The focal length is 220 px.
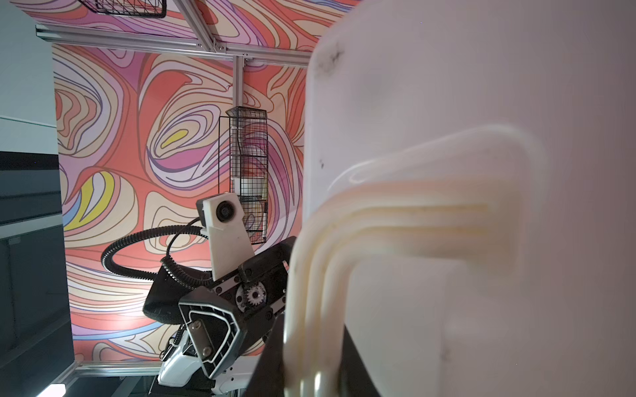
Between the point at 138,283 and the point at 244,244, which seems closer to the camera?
the point at 244,244

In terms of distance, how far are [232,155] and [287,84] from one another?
0.295 m

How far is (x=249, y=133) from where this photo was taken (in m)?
0.727

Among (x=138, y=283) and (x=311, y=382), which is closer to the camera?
(x=311, y=382)

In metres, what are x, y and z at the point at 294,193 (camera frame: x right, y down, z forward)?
(-0.037, -0.015, 0.794)

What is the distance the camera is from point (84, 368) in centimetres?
78.1

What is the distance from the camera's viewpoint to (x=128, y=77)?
2.337 feet

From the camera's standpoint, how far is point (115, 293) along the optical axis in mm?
773

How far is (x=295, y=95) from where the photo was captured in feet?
2.497

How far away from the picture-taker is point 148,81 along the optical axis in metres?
0.718

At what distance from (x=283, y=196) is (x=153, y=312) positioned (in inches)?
22.25

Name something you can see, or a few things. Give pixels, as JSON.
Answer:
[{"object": "blurred white handle", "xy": [396, 220]}]

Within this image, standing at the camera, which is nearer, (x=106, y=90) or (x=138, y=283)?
(x=106, y=90)

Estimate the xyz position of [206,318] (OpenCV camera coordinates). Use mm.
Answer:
(-82, 94, 185)

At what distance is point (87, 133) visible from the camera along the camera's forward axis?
71.8 centimetres

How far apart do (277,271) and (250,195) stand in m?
0.489

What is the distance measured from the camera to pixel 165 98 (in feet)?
2.386

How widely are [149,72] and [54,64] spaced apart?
0.921ft
